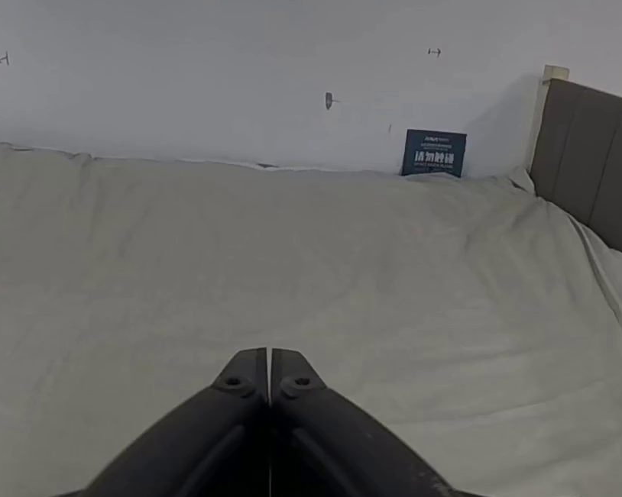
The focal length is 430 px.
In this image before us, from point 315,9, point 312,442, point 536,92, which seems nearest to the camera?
point 312,442

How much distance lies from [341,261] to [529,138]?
79.3cm

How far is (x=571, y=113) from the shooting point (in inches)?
35.29

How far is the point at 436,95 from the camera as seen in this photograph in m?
1.090

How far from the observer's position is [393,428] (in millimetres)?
427

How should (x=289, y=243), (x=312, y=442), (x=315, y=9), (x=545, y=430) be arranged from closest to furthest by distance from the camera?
(x=312, y=442)
(x=545, y=430)
(x=289, y=243)
(x=315, y=9)

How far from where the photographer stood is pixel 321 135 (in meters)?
1.134

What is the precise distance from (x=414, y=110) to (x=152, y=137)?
728mm

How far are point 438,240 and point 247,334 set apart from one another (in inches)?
16.60

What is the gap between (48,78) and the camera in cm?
101.9

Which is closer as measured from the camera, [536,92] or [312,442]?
[312,442]

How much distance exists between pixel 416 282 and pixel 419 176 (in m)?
0.548

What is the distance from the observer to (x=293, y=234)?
0.771m

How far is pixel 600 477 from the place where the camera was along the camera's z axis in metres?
0.355

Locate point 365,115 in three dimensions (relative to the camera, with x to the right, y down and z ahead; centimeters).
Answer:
(14.9, -35.0, 111.2)

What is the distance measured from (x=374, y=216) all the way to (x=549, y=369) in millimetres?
465

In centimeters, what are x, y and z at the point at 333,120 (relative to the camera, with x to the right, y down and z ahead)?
(6.3, -33.8, 111.5)

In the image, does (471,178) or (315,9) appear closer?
(315,9)

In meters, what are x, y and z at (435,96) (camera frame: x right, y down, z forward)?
(0.344, -0.398, 1.093)

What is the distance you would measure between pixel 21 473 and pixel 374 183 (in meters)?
0.908

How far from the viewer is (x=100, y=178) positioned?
901mm

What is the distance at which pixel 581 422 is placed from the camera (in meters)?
0.419

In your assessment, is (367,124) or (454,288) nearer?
(454,288)
